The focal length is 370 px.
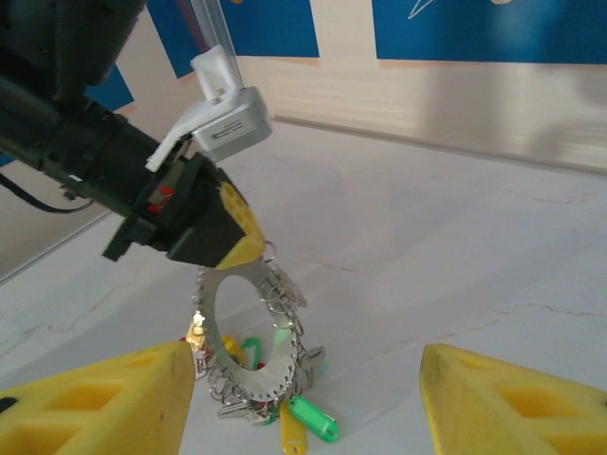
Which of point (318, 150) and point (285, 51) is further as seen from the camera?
point (285, 51)

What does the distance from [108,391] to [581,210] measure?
1.712ft

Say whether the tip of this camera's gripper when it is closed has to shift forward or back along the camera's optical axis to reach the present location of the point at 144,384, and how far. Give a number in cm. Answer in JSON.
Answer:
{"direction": "back", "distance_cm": 2.4}

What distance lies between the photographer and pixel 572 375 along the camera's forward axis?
0.30 meters

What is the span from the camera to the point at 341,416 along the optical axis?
1.047ft

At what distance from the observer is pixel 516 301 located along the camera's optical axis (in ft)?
1.20

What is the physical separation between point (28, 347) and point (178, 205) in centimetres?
39.6

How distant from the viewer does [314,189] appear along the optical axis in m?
0.59

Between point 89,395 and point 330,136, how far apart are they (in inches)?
27.07

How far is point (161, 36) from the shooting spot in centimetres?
74.8

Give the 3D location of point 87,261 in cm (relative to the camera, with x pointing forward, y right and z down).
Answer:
(57.9, -33.4, 5.3)

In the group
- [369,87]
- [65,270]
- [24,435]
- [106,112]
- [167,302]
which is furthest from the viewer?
[369,87]

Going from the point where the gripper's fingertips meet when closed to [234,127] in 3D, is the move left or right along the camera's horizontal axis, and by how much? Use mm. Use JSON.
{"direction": "left", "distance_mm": 40}

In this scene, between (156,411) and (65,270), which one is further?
(65,270)

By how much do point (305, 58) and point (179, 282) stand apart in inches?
19.47

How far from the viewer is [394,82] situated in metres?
0.63

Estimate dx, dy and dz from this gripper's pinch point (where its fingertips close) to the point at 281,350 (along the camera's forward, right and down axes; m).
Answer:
(0.213, -0.018, 0.068)

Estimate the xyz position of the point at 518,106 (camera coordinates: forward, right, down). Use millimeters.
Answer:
(523, 307, -171)

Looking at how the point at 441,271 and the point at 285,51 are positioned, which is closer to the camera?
the point at 441,271

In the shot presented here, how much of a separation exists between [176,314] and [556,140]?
0.56 m

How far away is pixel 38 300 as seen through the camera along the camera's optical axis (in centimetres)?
52.8

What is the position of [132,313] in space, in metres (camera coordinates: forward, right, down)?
(0.469, -0.214, 0.109)

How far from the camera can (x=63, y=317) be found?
0.49 m

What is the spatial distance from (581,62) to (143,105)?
739 millimetres

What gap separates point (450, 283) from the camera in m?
0.40

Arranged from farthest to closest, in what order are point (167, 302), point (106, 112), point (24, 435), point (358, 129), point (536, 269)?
point (358, 129)
point (167, 302)
point (536, 269)
point (106, 112)
point (24, 435)

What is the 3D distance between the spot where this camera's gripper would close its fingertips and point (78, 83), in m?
0.20
